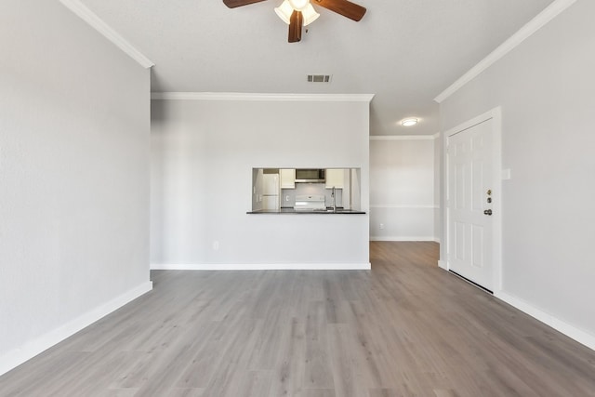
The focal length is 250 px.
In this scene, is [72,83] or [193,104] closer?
[72,83]

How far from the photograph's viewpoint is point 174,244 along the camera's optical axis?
12.8 feet

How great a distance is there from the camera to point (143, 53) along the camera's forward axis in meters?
2.79

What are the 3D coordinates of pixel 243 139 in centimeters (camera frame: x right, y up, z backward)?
(-85, 91, -396)

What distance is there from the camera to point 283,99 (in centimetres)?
394

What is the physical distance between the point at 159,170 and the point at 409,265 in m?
4.23

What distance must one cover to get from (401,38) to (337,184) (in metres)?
3.81

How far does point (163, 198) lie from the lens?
3936mm

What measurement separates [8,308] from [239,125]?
10.2 ft

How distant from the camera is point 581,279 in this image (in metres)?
1.93

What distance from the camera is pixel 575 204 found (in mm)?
1958

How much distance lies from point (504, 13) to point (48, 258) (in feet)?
13.6

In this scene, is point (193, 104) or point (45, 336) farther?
point (193, 104)

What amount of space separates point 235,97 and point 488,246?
12.8 ft

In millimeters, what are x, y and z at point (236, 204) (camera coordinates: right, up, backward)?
(-940, -86, -3928)

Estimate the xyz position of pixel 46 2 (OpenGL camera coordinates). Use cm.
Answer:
(-186, 145, -189)

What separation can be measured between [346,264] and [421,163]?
13.2ft

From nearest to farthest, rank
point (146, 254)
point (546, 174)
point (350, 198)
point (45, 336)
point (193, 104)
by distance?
point (45, 336)
point (546, 174)
point (146, 254)
point (193, 104)
point (350, 198)

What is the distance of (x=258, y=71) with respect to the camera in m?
3.16

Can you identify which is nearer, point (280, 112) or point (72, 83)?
point (72, 83)

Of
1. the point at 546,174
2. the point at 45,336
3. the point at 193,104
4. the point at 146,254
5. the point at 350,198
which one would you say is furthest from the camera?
the point at 350,198

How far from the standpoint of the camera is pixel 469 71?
314cm

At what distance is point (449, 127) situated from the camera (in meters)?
3.77
